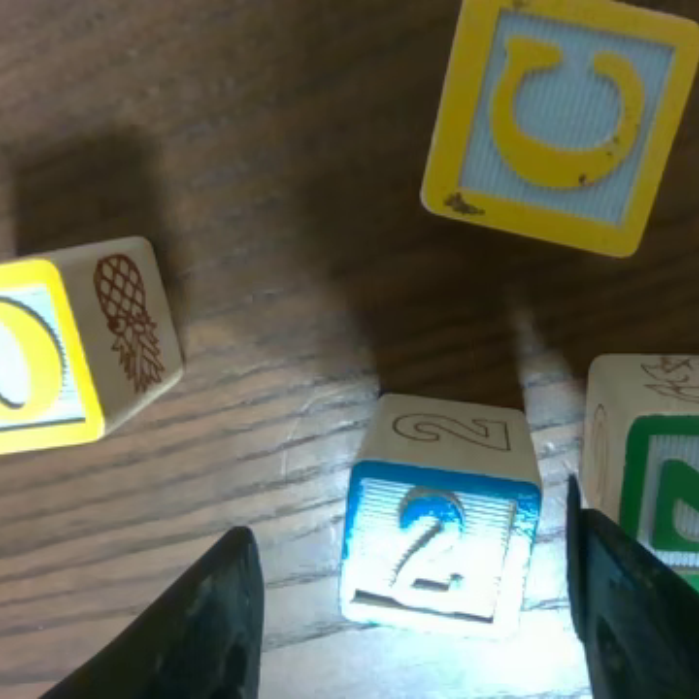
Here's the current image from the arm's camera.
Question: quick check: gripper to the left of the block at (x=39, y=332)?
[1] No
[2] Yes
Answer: [1] No

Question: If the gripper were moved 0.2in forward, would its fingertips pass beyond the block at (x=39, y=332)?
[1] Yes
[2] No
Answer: [2] No

